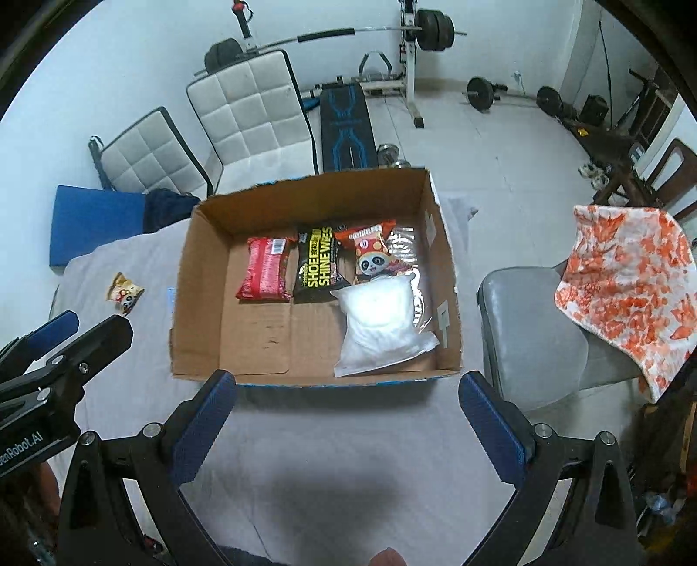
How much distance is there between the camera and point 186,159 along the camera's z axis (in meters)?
0.795

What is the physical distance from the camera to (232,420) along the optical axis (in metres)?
0.328

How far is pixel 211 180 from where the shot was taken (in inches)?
37.28

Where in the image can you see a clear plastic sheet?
[405,244]

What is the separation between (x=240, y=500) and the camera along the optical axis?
28.4 centimetres

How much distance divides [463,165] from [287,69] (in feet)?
3.440

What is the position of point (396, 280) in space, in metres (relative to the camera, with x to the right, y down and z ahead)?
(0.060, -0.016, 0.314)

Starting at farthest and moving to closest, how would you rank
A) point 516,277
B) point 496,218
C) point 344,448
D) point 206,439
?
point 496,218
point 516,277
point 344,448
point 206,439

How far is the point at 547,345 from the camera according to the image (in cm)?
55.1

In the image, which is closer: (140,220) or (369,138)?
(140,220)

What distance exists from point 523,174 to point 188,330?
5.561ft

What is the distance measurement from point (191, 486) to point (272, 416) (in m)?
0.210

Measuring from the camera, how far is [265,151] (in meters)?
0.922

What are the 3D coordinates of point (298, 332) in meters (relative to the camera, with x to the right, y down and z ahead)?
(-0.065, 0.053, 0.361)

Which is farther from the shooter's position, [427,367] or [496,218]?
[496,218]

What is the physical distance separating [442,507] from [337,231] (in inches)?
16.62

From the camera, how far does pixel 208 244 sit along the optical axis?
0.357 m

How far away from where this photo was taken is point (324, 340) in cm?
35.3
